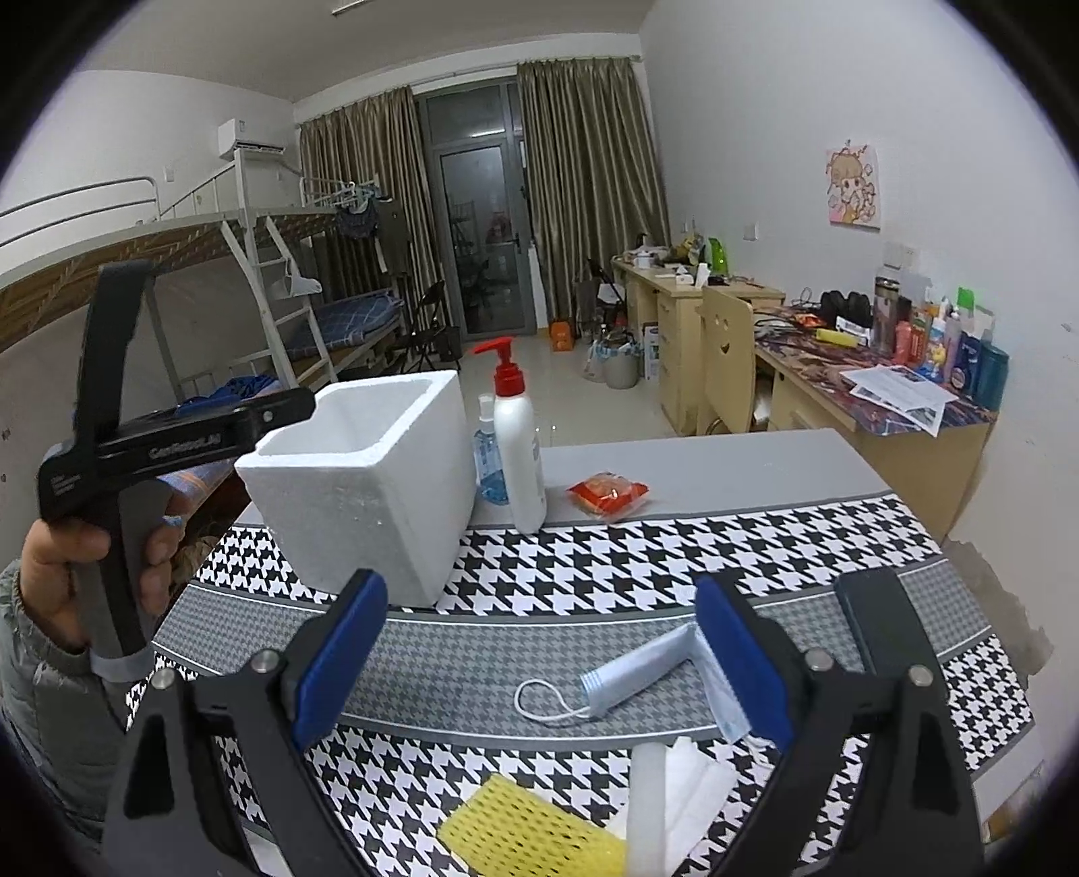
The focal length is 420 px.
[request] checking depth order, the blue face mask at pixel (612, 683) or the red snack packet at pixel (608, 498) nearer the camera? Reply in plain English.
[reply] Of the blue face mask at pixel (612, 683) and the red snack packet at pixel (608, 498), nearest the camera position is the blue face mask.
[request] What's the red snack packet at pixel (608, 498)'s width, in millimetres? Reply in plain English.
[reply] The estimated width of the red snack packet at pixel (608, 498) is 76 millimetres.
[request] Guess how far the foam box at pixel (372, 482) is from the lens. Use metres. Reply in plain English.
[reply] The foam box at pixel (372, 482) appears at a camera distance of 0.275 metres.
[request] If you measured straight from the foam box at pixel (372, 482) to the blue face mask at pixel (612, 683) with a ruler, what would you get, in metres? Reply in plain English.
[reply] Between the foam box at pixel (372, 482) and the blue face mask at pixel (612, 683), the distance is 0.212 metres.
